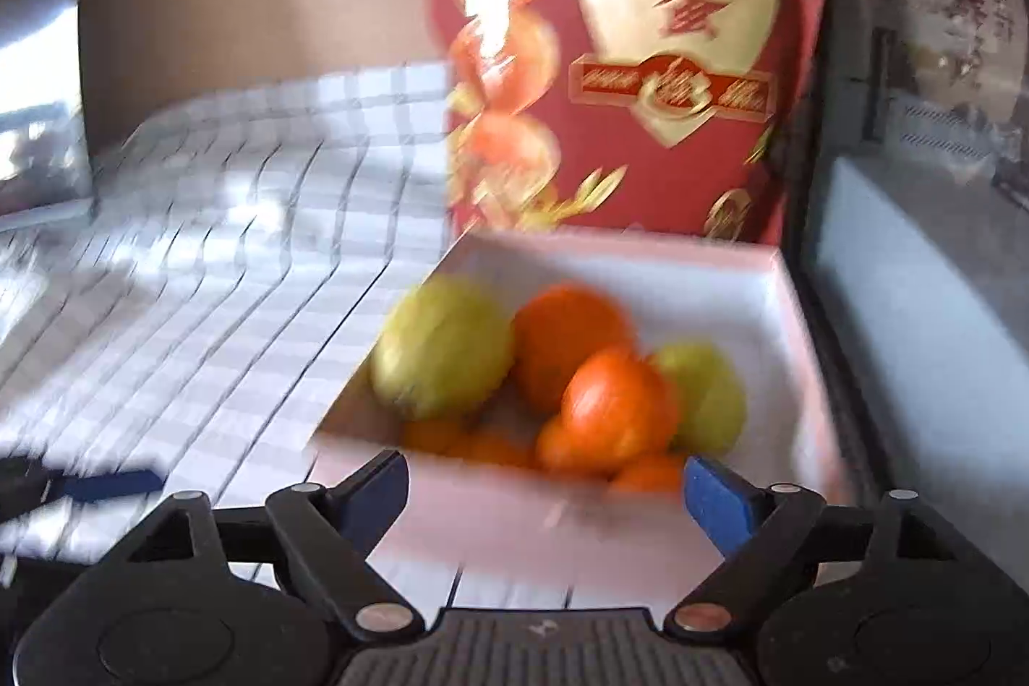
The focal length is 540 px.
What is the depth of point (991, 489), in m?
0.12
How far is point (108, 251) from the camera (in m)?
0.48
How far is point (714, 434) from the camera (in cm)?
22.0
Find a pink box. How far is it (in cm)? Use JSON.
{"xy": [784, 307], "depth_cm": 26.7}
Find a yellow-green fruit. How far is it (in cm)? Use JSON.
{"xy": [442, 343], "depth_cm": 20.9}
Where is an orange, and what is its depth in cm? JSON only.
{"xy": [617, 397], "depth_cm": 19.4}
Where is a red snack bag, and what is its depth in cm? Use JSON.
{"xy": [631, 39], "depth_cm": 27.1}
